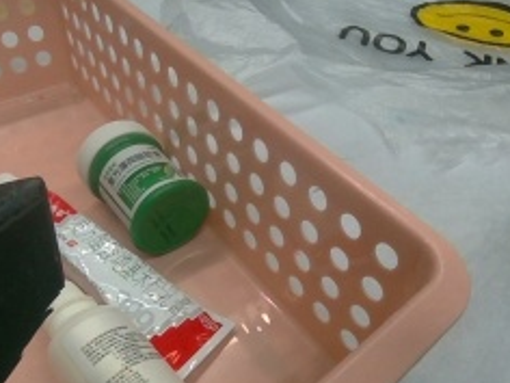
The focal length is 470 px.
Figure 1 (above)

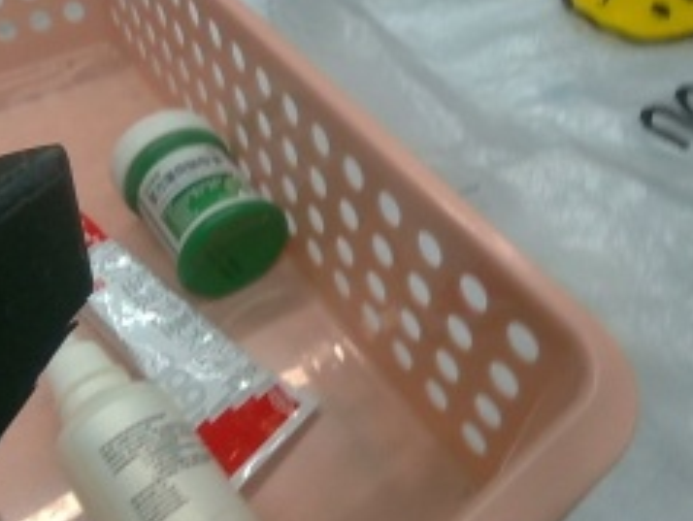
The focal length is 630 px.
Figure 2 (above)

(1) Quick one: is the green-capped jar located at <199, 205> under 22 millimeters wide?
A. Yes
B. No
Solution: B.
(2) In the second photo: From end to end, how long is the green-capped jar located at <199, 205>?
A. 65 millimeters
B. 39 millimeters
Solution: A.
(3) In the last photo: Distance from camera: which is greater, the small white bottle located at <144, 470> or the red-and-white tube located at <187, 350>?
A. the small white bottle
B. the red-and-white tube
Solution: B.
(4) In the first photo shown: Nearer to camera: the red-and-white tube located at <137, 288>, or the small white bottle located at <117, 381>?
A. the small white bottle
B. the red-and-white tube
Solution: A.
